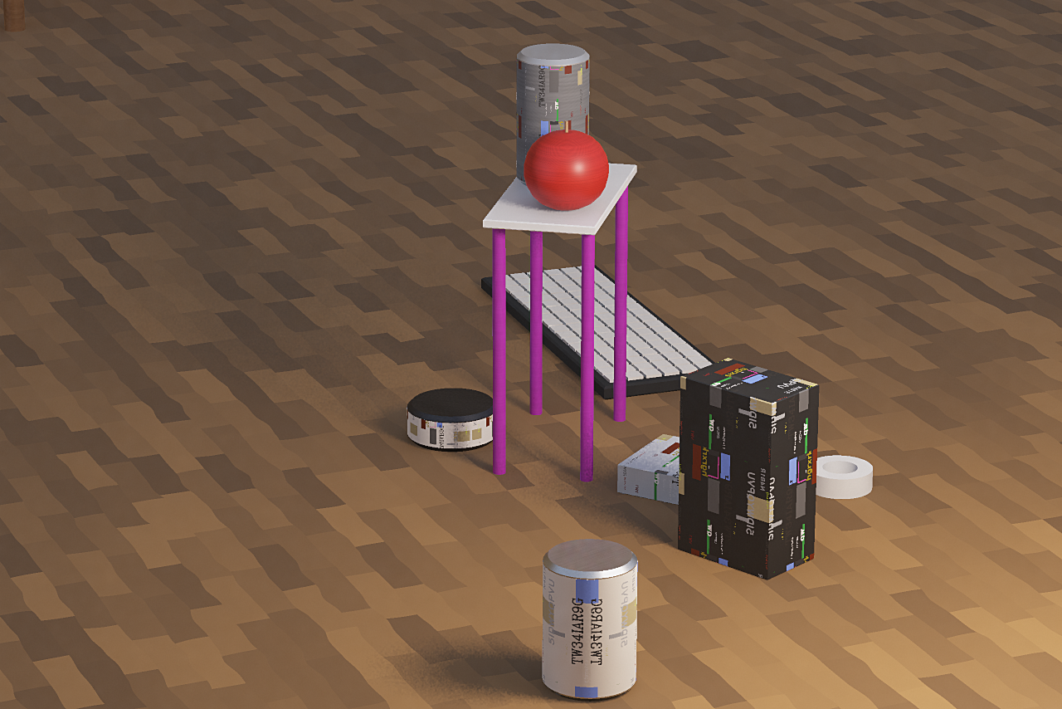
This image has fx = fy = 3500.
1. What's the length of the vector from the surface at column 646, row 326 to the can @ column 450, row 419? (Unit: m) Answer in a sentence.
The actual distance between the surface at column 646, row 326 and the can @ column 450, row 419 is close to 0.37 metres.
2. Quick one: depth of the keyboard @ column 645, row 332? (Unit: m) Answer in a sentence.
Measured from the camera, the keyboard @ column 645, row 332 is 3.52 metres away.
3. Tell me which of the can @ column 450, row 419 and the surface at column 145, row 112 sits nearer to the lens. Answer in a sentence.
Of the can @ column 450, row 419 and the surface at column 145, row 112, the lower depth value goes to the can @ column 450, row 419.
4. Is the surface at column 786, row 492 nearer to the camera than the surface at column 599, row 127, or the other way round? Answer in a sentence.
The nearer to the camera, of the surface at column 599, row 127 and the surface at column 786, row 492, is the surface at column 786, row 492.
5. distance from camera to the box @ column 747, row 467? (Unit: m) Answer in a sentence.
The image puts the box @ column 747, row 467 at a depth of 2.95 metres.
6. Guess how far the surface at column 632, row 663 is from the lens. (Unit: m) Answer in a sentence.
The distance between the camera and the surface at column 632, row 663 comes out to 2.75 metres.
